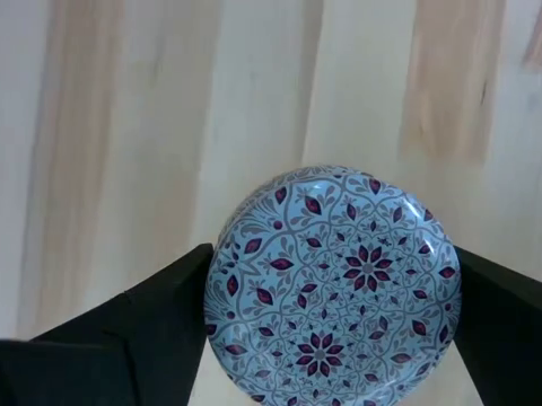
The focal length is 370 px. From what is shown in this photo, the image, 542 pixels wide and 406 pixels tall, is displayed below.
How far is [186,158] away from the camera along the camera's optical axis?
0.172 metres

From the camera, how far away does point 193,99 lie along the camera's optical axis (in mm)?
171

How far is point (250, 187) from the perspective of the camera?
0.561 feet

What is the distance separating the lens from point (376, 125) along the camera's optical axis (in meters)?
0.169

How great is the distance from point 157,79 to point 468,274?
0.151 m

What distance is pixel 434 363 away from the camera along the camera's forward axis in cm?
8.4

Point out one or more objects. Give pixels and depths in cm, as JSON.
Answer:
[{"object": "stubby pastel blue holder", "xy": [332, 290], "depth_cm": 8.3}]

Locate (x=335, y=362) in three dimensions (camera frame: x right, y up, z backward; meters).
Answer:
(0.015, -0.037, -0.085)

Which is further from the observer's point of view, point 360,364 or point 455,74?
point 455,74

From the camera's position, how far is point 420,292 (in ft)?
0.268

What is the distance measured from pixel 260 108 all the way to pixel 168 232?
0.071 meters

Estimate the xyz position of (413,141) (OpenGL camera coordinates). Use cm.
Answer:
(6.8, 2.9, -16.8)

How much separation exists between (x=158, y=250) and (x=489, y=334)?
0.138m

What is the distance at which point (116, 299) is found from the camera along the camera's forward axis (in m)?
0.074

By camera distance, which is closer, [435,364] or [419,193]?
[435,364]

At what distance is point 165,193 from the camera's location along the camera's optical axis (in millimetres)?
172

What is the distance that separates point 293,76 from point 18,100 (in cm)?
12.5
